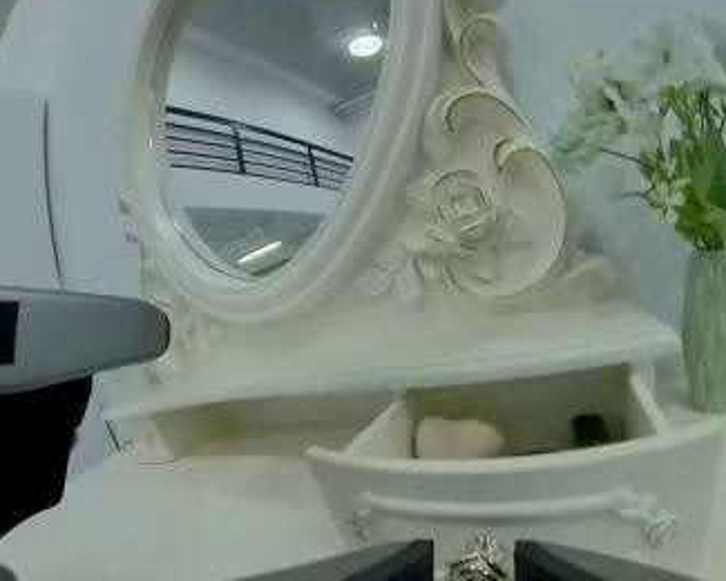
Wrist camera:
the flower vase at pixel (x=715, y=331)-to-surface at (x=485, y=188) depth gap = 4.6 inches.
closer to viewer the raised shelf at pixel (x=304, y=383) vs the surface at (x=309, y=112) = The raised shelf at pixel (x=304, y=383).
depth of the surface at (x=673, y=535) = 2.4 inches.
depth of the surface at (x=282, y=202) = 188.6 inches.
